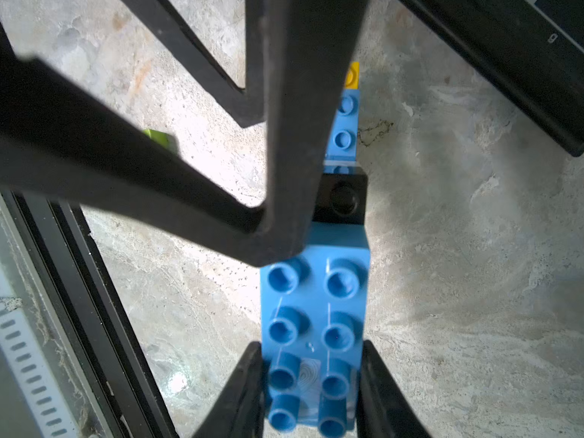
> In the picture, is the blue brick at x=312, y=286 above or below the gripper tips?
above
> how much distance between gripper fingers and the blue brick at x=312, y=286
3.9 cm
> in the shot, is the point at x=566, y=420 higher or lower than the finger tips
lower
